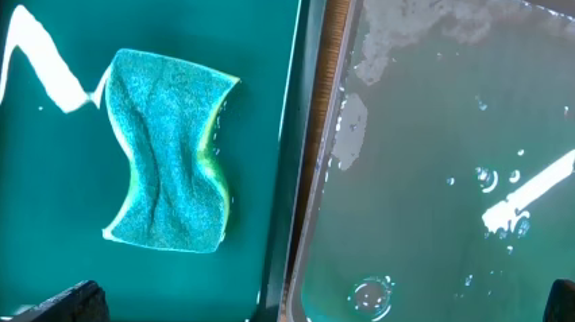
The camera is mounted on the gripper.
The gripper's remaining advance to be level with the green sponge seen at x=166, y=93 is 16.1 centimeters.
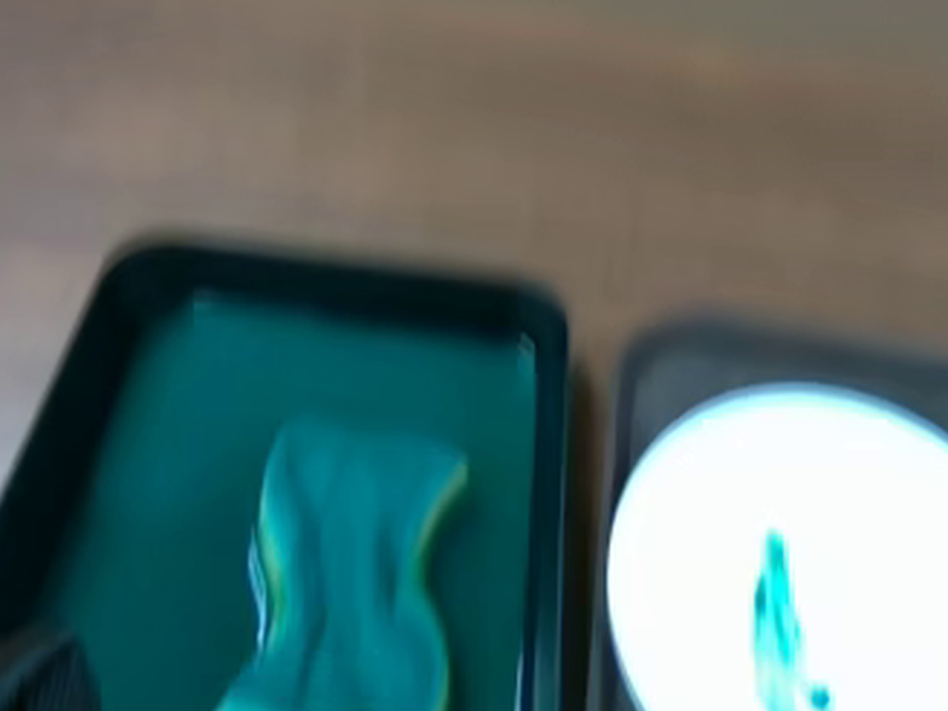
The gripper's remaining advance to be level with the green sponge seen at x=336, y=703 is 13.7 centimeters.
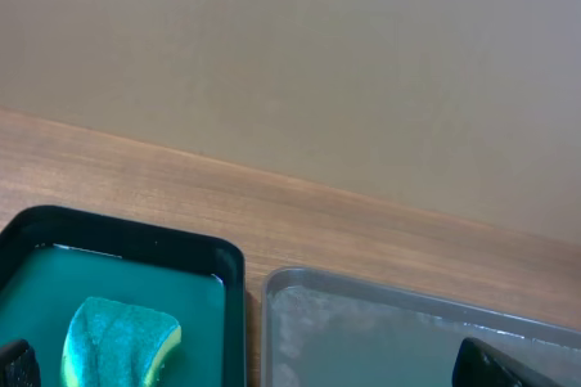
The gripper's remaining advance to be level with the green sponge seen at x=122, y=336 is 13.2 centimeters.
